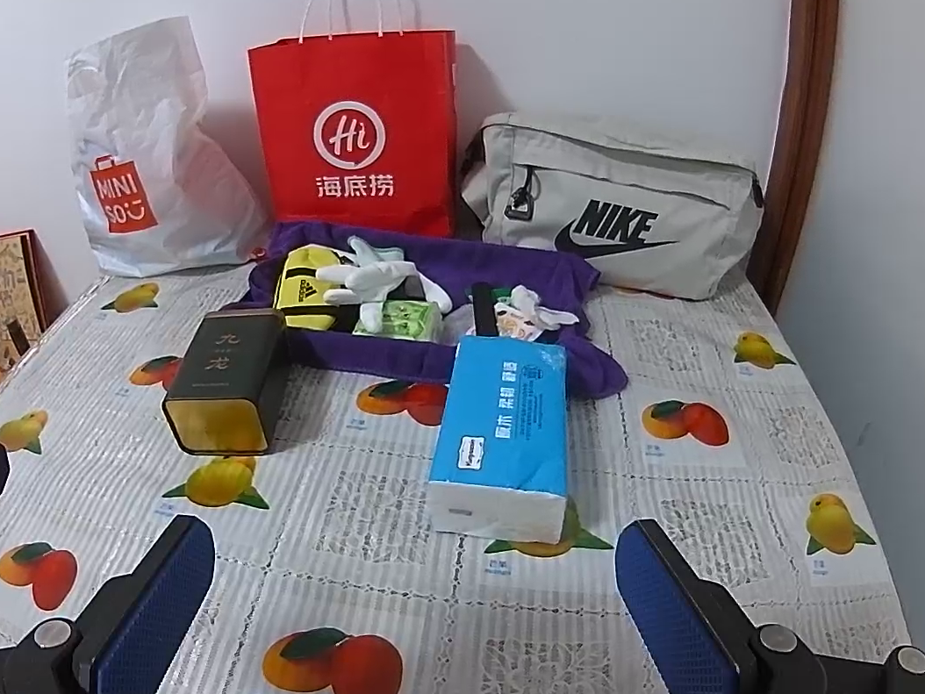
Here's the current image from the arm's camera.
To fit around the blue tissue pack, the fingers should spread 8.5cm.
The distance of the blue tissue pack at pixel (499, 453) from the purple towel at pixel (562, 279) is about 29.0cm.
The distance from the camera to the blue tissue pack is 34.0cm.
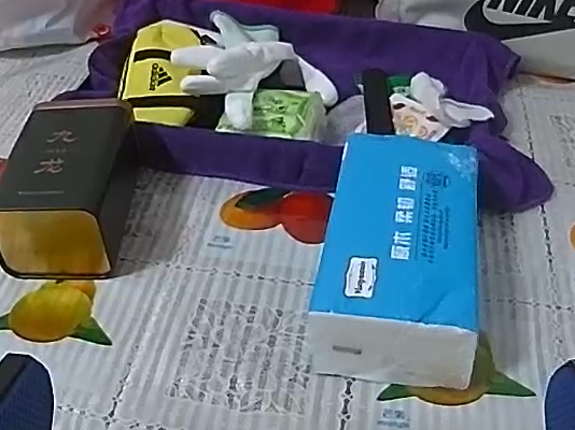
To fit around the blue box, the fingers should spread 8.5cm.
The distance of the purple towel at pixel (468, 65) from the blue box at pixel (396, 273) is about 29.5cm.
The distance from the camera to the blue box is 34.3cm.
